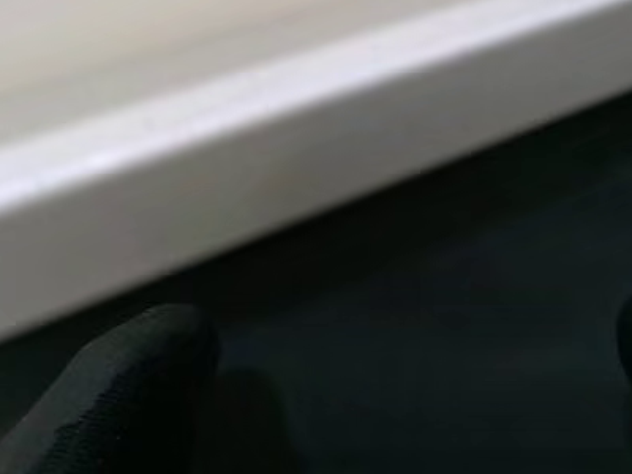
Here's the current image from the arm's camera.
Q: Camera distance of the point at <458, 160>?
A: approximately 13.8 centimeters
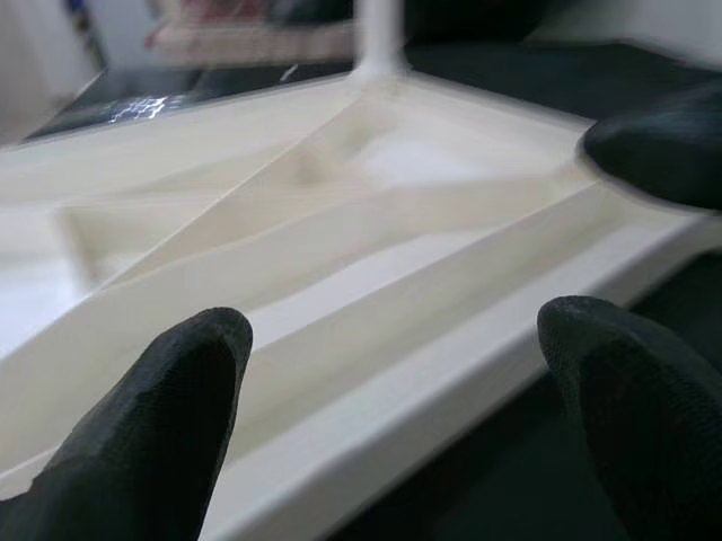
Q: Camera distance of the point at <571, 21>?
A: approximately 86.5 centimeters
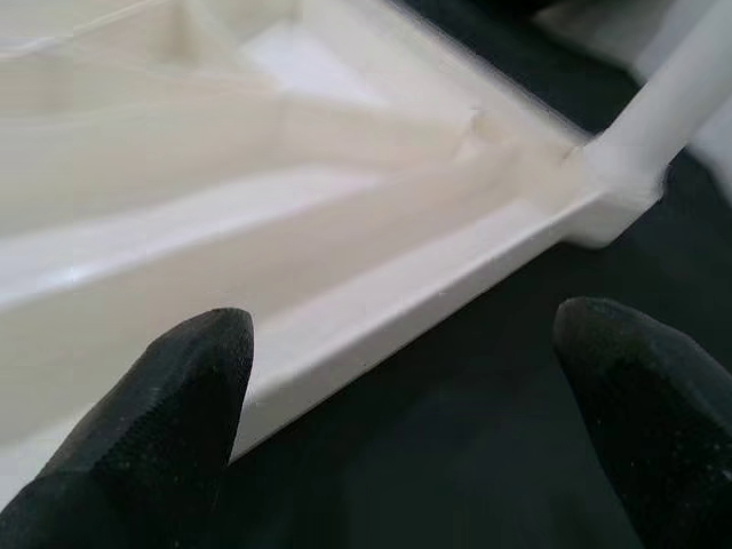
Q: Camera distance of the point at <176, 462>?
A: approximately 6.6 centimeters
